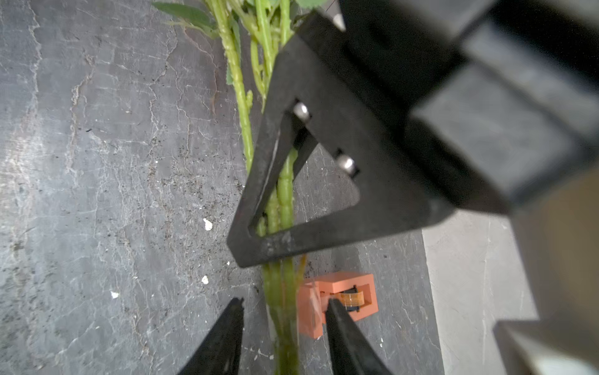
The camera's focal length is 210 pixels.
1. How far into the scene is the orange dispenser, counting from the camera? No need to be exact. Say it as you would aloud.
twenty-four centimetres
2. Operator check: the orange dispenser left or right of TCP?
right
